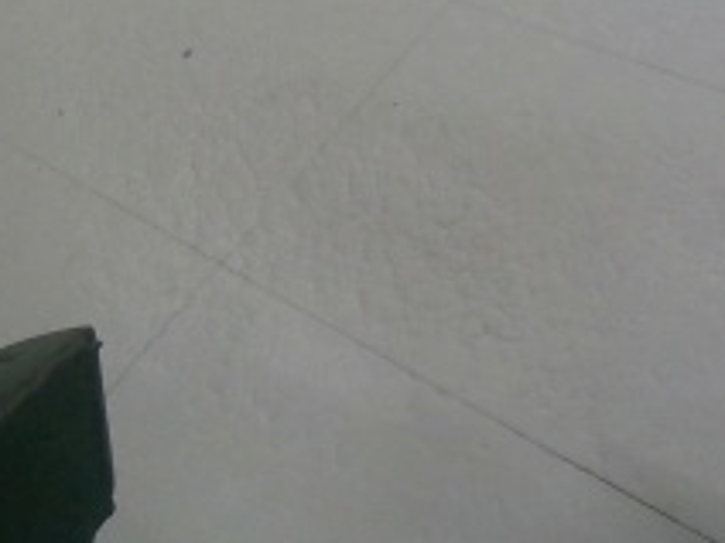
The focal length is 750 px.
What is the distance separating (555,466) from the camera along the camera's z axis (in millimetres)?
129

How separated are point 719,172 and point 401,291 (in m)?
0.073

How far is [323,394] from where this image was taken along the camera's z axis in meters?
0.143

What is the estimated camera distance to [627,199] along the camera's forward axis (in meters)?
0.155

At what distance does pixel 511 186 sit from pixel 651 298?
39mm

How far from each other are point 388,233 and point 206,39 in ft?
0.264

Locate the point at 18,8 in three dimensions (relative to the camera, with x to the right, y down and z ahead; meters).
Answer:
(-0.096, -0.074, 0.217)

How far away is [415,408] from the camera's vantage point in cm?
13.8

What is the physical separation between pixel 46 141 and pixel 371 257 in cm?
9.0

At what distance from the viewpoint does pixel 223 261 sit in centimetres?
16.2

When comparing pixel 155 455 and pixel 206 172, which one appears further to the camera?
pixel 206 172

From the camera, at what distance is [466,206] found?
6.30 inches

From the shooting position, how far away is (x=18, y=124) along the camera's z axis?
0.633 feet

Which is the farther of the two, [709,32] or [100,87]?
[100,87]

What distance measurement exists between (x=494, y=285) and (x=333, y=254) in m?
0.035

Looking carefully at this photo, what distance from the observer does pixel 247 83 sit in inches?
7.42

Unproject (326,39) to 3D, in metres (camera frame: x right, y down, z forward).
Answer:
(-0.009, -0.059, 0.192)

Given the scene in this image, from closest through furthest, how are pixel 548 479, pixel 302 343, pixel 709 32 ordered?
1. pixel 548 479
2. pixel 302 343
3. pixel 709 32

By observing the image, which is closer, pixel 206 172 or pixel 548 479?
pixel 548 479

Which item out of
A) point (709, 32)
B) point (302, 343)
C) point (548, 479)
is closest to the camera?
point (548, 479)

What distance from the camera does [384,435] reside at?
137mm

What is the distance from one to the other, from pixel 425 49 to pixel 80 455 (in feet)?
0.443

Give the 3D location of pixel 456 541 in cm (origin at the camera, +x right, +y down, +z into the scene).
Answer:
(1.6, 4.7, 12.5)
